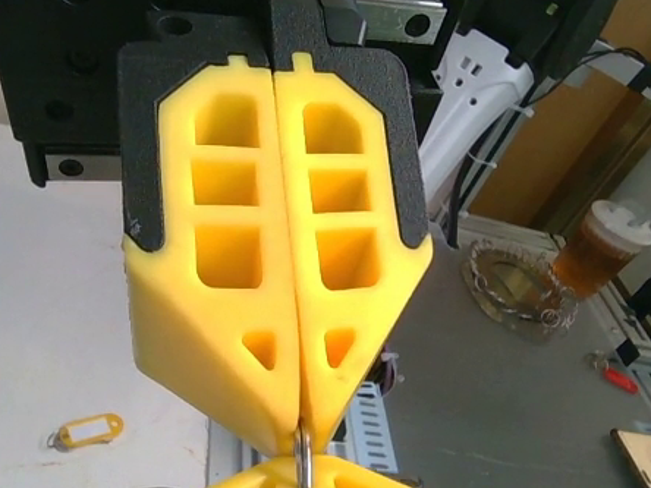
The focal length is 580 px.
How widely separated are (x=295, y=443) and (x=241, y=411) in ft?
0.033

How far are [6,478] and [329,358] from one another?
404mm

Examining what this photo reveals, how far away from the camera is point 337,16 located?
0.364 feet

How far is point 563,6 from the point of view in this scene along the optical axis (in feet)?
1.333

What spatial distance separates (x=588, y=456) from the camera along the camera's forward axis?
61.9 centimetres

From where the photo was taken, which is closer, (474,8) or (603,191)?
(474,8)

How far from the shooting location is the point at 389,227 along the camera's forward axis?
97mm

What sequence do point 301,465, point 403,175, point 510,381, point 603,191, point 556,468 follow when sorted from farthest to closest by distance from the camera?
point 603,191, point 510,381, point 556,468, point 403,175, point 301,465

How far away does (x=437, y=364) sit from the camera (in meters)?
0.644

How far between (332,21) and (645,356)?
2.644ft

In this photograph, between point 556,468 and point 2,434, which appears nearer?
point 2,434

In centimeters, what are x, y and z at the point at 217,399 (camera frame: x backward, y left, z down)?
(-9.0, 1.7, 2.5)

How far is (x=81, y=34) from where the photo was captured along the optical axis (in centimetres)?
10.9

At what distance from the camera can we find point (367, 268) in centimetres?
9.8

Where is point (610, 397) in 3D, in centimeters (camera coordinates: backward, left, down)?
(-70.8, -34.7, 18.8)

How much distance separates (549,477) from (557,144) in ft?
2.279

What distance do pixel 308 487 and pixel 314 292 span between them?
1.12 inches

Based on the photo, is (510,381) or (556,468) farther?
(510,381)

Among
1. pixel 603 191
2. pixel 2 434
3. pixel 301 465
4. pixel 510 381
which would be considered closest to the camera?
pixel 301 465

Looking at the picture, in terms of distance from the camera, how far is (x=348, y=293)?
91mm

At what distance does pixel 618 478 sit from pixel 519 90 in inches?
17.08

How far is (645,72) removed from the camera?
0.689 m

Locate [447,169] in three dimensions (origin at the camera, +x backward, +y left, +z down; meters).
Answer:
(-0.456, -0.094, -0.057)
